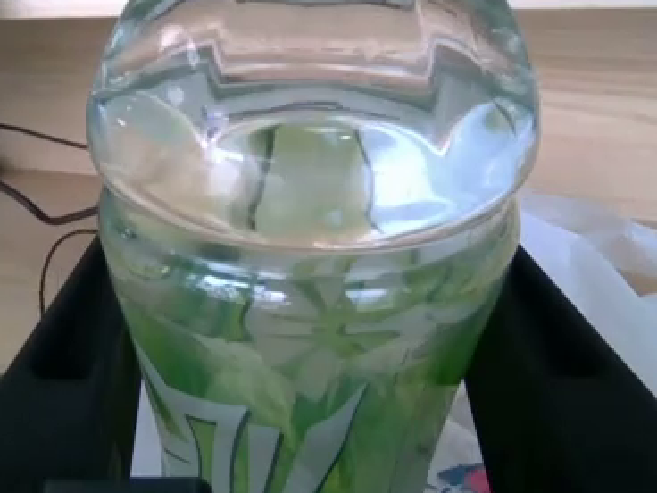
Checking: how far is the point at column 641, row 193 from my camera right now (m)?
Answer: 0.411 m
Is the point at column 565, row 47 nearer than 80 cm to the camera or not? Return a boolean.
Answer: true
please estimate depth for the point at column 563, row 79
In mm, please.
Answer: 382 mm
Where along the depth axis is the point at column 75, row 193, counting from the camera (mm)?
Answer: 459 mm
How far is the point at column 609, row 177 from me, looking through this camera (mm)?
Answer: 410 mm
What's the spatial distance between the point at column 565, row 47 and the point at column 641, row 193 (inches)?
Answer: 4.5 in
